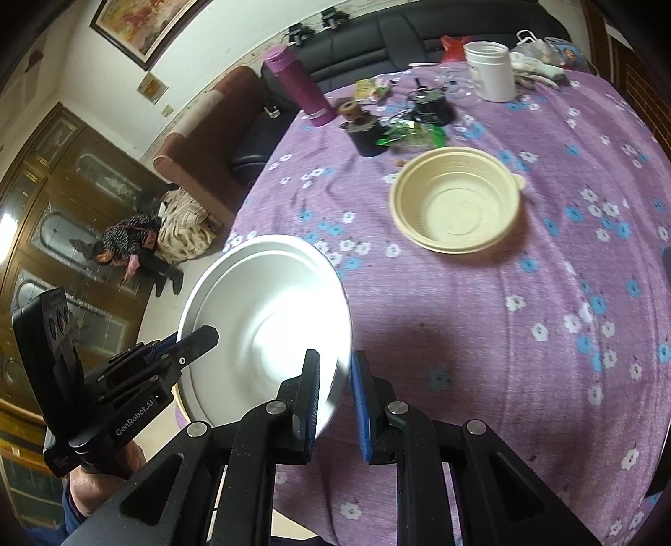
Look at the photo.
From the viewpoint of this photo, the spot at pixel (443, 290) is 253 millimetres away.
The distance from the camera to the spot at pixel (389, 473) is 199 millimetres.
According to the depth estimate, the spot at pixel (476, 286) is 236 millimetres from the camera.
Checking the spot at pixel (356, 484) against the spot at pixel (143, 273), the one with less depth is the spot at pixel (356, 484).
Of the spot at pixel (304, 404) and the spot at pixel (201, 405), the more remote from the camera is the spot at pixel (201, 405).
